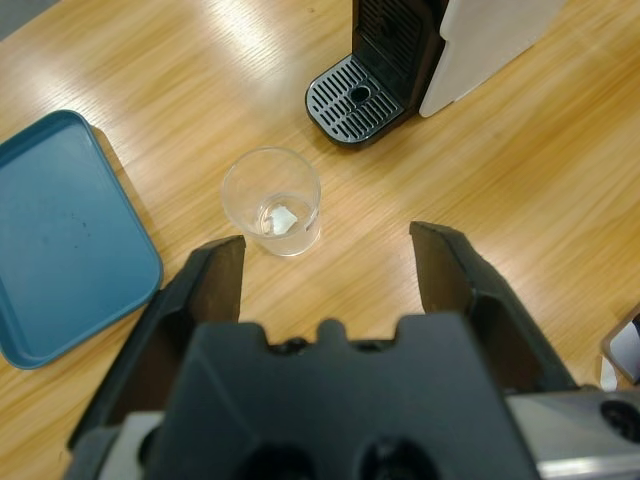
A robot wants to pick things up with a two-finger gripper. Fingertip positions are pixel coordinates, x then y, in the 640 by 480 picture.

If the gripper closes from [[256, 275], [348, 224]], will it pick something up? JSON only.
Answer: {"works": false, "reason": "slips"}

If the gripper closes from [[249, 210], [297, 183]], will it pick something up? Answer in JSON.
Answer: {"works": false, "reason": "too_narrow"}

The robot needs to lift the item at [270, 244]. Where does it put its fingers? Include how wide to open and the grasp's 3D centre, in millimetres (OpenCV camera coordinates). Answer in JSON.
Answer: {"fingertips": [[225, 222], [322, 174]], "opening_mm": 90, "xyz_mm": [-43, -50, 246]}

